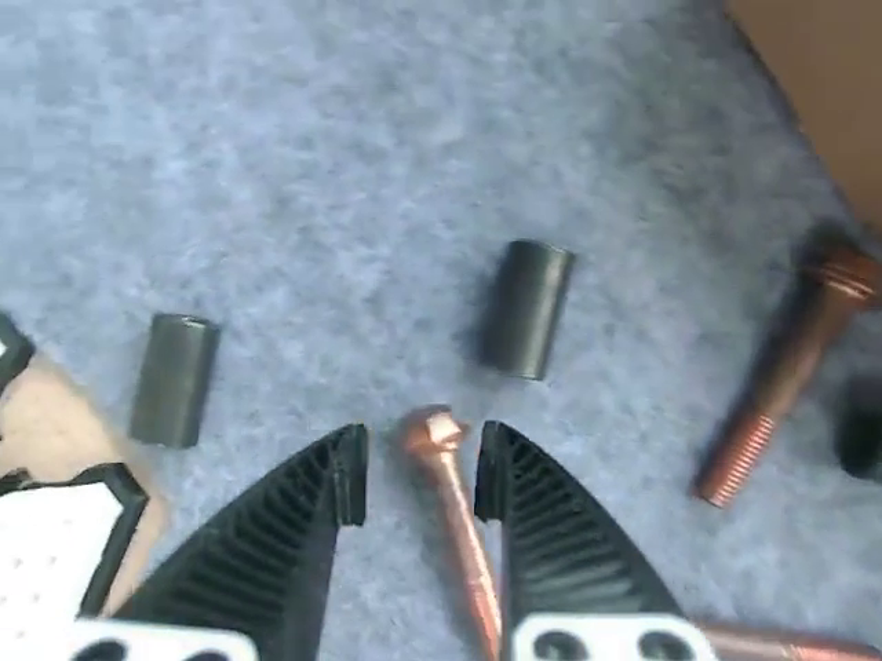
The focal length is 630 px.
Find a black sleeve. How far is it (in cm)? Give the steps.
Position in the image: (524, 327)
Edges: (507, 373), (542, 242)
Size in pixels = sqrt((542 - 507)**2 + (373 - 242)**2) = 136 px
Physical size ~ 3.6 cm
Depth = focal length * physical size / size in pixels = 630 * 3.6 / 136 = 16.7 cm
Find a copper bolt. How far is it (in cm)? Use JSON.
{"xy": [448, 482], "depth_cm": 17.2}
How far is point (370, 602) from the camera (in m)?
0.179
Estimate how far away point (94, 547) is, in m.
0.171
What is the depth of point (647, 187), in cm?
17.7
